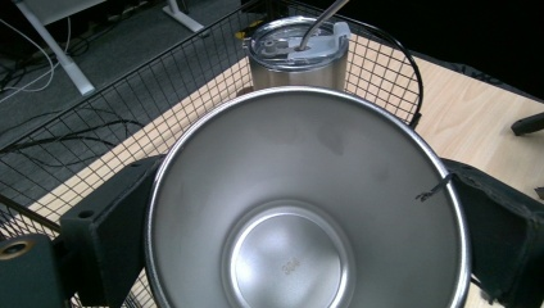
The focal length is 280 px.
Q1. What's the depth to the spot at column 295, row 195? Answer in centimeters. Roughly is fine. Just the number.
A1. 11

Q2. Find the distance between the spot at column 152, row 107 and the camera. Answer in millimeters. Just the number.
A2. 1404

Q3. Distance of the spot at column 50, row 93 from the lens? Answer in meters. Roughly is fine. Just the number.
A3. 1.52

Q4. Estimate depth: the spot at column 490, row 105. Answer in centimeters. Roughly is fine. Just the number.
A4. 41

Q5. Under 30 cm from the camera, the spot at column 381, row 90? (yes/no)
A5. No

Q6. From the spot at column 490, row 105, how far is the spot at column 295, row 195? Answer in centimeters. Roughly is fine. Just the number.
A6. 44

